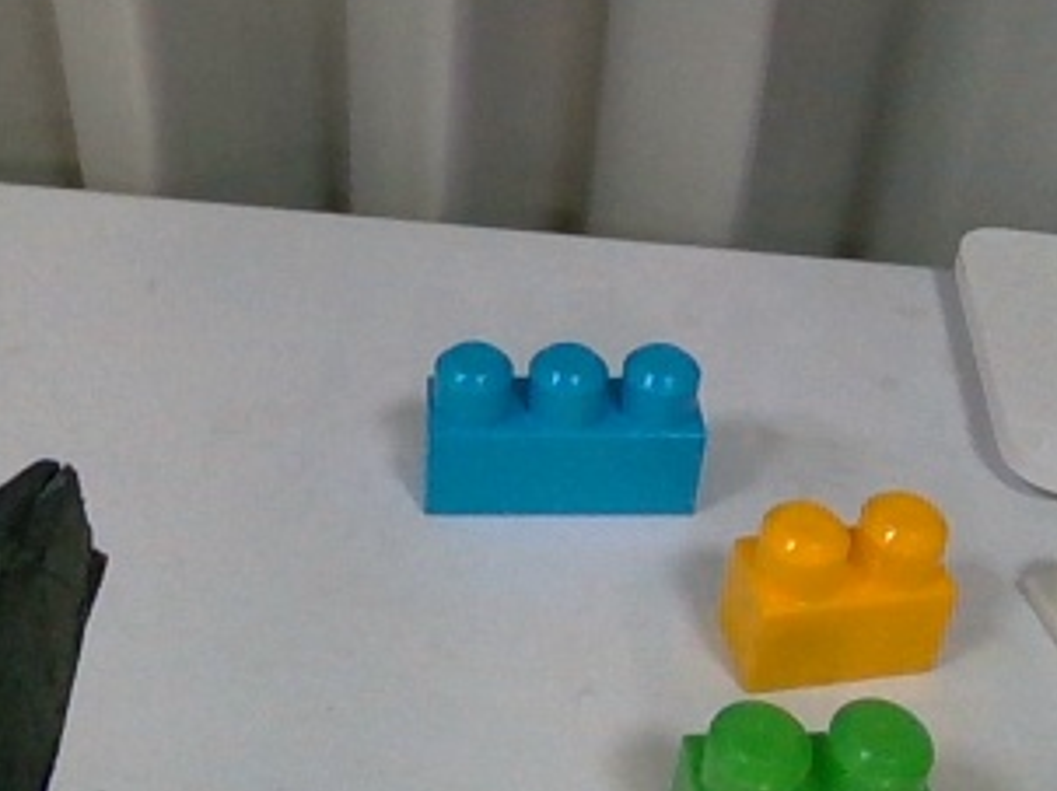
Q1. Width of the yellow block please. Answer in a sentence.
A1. Width-wise, the yellow block comes in at 73 millimetres.

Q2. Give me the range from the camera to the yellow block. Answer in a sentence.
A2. The camera's distance to the yellow block comes out to 425 millimetres.

